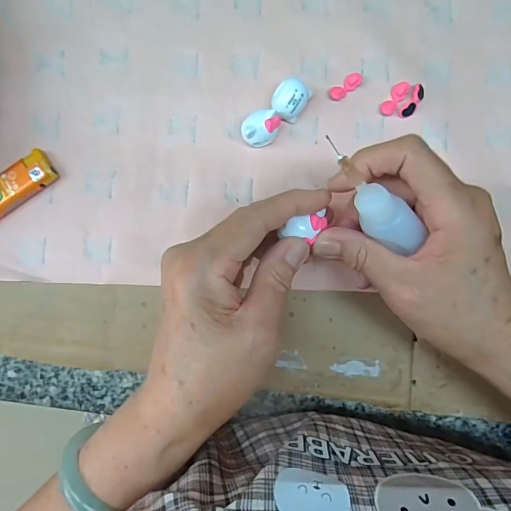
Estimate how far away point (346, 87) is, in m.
0.27
